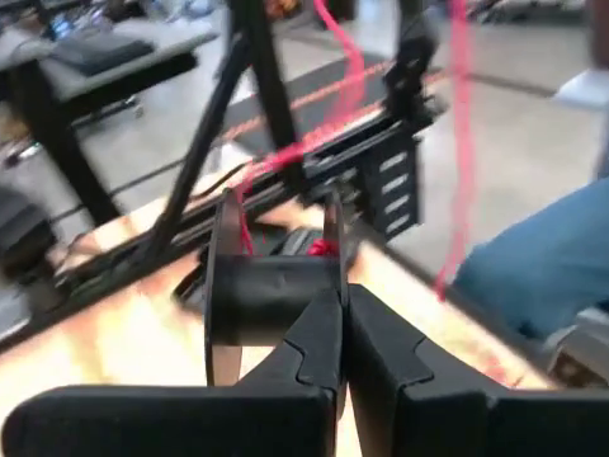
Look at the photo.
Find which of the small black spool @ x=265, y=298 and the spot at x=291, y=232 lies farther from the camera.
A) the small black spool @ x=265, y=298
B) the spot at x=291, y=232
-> B)
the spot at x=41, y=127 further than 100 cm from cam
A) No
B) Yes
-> A)
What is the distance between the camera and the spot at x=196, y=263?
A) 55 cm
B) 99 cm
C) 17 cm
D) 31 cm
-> A)
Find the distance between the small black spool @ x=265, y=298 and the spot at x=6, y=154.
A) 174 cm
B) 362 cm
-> B)
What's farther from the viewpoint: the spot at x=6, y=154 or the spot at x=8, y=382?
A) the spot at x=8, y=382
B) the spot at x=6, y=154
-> B)
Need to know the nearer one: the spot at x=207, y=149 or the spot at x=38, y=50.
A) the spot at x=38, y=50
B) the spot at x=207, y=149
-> B)
